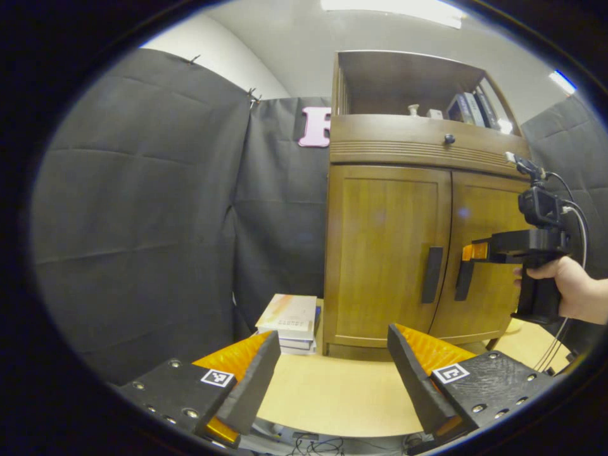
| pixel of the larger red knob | Larger red knob not visible |
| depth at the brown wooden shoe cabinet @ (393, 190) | 0.416m |
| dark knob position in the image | (449, 139) |
